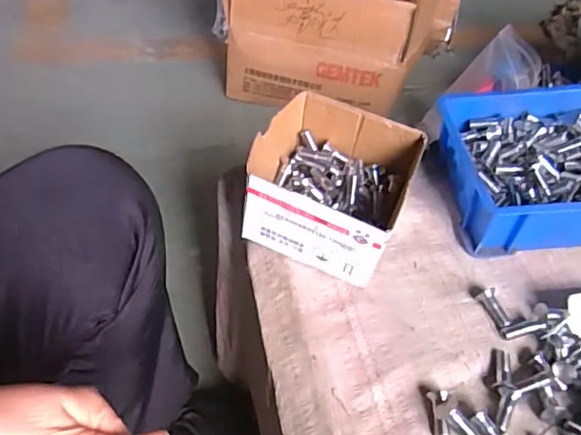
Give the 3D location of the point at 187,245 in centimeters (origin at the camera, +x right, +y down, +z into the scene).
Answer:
(-17.1, 4.7, 90.8)

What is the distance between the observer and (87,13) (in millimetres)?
1403

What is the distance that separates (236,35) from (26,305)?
81.0cm

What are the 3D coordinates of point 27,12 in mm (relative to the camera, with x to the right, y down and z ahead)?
(-687, -534, 1429)

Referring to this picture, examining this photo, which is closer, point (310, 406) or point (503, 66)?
point (310, 406)

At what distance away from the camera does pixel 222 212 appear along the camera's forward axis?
0.63 m

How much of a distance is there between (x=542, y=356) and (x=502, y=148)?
0.766 ft

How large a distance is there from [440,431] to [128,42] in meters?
1.16

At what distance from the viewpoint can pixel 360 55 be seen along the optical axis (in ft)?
3.47

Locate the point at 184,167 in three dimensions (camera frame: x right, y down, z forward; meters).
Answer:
(-0.197, -0.093, 1.022)

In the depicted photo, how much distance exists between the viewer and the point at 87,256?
39.2 cm

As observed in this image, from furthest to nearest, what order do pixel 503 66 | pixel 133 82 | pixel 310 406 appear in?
pixel 133 82 > pixel 503 66 > pixel 310 406

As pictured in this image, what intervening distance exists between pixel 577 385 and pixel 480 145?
0.26 metres

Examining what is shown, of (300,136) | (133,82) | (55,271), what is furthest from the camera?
(133,82)

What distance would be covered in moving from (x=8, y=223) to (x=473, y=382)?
38.2 centimetres

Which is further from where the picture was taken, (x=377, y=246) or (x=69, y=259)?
(x=377, y=246)

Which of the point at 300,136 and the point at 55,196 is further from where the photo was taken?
the point at 300,136

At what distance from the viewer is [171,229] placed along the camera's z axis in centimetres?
92.3

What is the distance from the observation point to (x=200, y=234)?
91.9 centimetres

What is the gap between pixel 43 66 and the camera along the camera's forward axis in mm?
1165

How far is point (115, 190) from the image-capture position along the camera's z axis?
40.3 centimetres

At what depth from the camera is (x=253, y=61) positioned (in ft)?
3.58

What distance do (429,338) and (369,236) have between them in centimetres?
11.2
